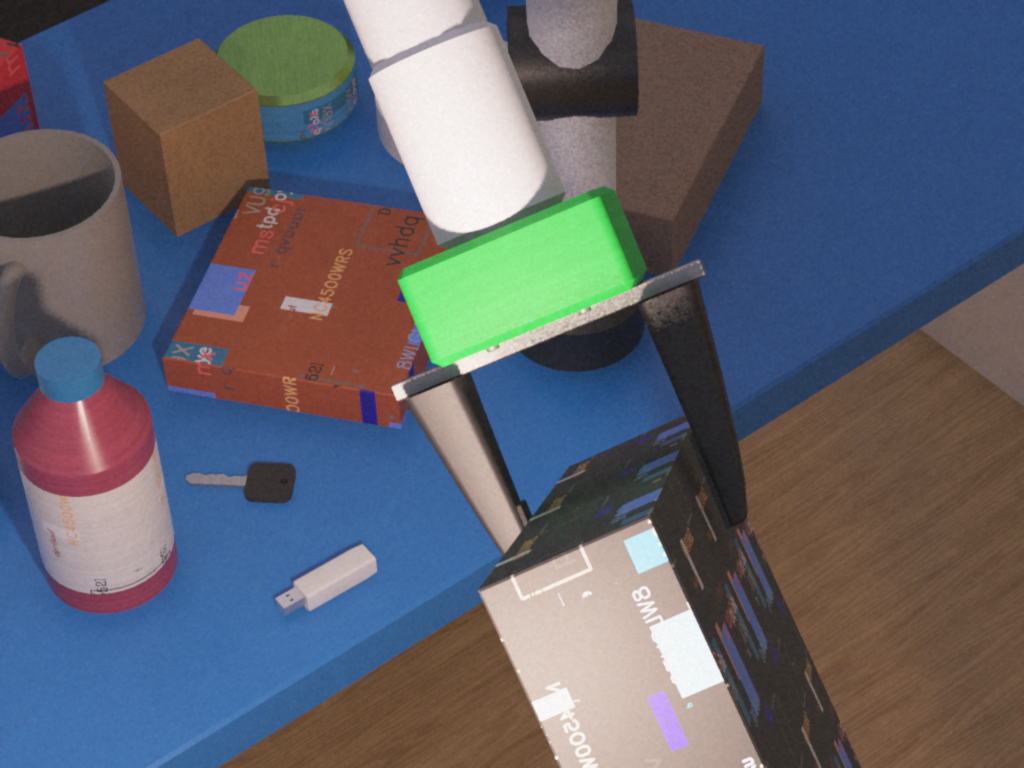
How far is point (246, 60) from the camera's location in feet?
4.82

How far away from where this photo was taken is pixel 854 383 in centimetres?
241.1

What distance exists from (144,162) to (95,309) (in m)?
0.12

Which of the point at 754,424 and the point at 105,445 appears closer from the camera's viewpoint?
the point at 105,445

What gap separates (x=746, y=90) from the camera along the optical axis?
143.5 cm

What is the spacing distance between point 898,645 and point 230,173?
982mm

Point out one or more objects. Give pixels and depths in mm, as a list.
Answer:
- plug (328, 580): 1216 mm
- box (187, 135): 1373 mm

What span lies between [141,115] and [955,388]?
121.5cm

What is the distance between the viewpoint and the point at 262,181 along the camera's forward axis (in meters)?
1.43

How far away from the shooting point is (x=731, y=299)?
1.36 metres

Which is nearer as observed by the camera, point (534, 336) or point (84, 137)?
point (534, 336)

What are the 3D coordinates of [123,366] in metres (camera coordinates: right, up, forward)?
(-0.208, 0.009, 1.342)

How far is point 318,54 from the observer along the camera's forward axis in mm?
1470

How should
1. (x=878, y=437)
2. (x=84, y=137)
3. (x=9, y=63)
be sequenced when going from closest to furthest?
(x=84, y=137) < (x=9, y=63) < (x=878, y=437)

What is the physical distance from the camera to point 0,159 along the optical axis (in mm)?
1332

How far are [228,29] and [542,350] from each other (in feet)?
1.18

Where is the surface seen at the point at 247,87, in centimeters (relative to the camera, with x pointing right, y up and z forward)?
(-14.6, 16.4, 138.6)

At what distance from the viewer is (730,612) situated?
2.708 ft
